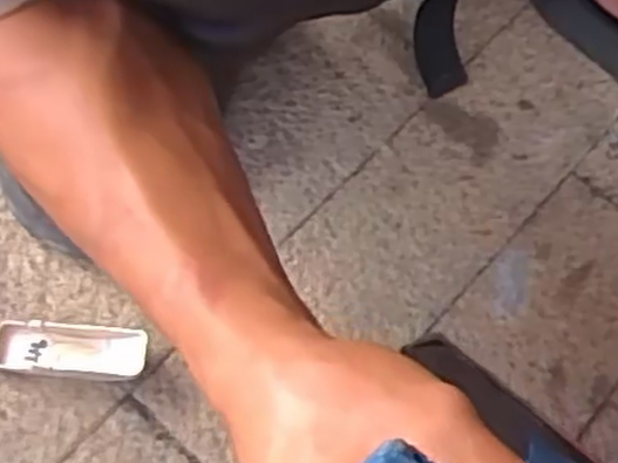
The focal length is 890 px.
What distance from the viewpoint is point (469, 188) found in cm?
56.8

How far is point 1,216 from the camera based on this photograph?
0.530 m

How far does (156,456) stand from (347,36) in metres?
0.302

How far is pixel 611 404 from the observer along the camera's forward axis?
52.0 cm

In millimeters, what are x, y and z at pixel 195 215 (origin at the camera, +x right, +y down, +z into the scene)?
(-39, -6, 304)

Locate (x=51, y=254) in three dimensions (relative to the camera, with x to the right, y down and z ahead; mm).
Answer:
(-154, 14, 524)

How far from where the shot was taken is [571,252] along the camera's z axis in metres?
0.562

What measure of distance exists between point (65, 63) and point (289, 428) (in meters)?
0.162

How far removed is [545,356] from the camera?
0.530 metres

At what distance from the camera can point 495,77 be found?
1.992 ft

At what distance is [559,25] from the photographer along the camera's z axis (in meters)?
0.619

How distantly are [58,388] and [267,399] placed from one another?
0.870ft

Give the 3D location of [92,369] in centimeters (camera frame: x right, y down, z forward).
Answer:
(-11.9, 7.5, 48.5)

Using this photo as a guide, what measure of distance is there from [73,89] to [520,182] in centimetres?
33.7

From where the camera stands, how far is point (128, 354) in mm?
483

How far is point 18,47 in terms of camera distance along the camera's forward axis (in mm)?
326
